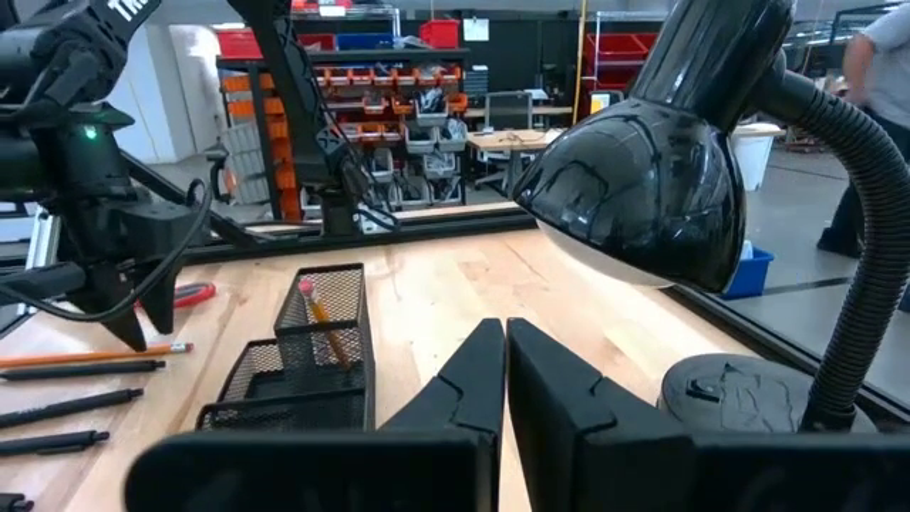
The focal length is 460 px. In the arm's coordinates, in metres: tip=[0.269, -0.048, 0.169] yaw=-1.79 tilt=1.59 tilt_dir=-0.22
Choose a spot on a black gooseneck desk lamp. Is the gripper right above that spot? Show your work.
Black gooseneck desk lamp: pixel (630, 189)
Where the gripper would land: below the picture
Error right in the picture ≈ 0.075 m
Error up in the picture ≈ 0.124 m
Picture right, in the arm's axes = (cos(yaw), sin(yaw)) = (cos(-1.79), sin(-1.79)) = (-0.217, -0.976)
Picture up, in the arm's axes = (-sin(yaw), cos(yaw)) = (0.976, -0.217)
Move = error right * picture right + error up * picture up = 0.075 * (-0.217, -0.976) + 0.124 * (0.976, -0.217) = (0.105, -0.100) m
Goal = tip + move = (0.269, -0.048) + (0.105, -0.100) = (0.374, -0.148) m
Distance to move = sqrt(0.105^2 + (-0.100)^2) = 0.145 m
Lined up (within 0.02 m)? 0.145 >= 0.02, so no
